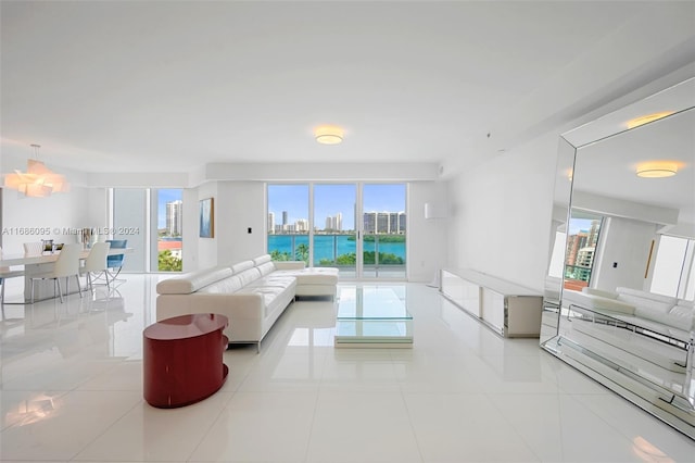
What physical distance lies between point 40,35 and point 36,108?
76.6 inches

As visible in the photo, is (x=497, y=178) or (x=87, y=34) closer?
(x=87, y=34)

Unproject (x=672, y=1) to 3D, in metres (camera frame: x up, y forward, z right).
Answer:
(1.39, 1.88, 1.97)

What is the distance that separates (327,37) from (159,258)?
8.07m

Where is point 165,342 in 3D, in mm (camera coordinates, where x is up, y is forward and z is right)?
(-737, 2062, -1204)

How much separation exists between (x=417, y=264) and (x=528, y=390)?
15.9 feet

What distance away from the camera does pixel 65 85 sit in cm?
314

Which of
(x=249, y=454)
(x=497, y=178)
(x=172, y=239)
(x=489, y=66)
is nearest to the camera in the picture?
(x=249, y=454)

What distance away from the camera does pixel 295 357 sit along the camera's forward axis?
2910 mm

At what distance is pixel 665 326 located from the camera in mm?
2127

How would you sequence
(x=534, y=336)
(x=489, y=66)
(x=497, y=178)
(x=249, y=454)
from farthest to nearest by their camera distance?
(x=497, y=178) > (x=534, y=336) > (x=489, y=66) > (x=249, y=454)

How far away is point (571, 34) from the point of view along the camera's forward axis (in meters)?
2.30

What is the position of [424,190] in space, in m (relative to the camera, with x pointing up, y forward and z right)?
(0.93, 7.12, 1.75)

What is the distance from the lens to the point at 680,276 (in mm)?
2057

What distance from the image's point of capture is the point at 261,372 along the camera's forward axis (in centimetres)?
260

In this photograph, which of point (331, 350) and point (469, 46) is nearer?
point (469, 46)

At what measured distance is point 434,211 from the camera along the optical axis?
258 inches

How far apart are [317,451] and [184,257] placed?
7.64 meters

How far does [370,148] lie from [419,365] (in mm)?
3910

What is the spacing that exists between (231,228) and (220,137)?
8.53ft

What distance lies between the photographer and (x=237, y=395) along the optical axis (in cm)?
223

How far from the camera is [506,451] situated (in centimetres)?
167

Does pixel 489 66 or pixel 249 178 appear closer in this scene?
pixel 489 66
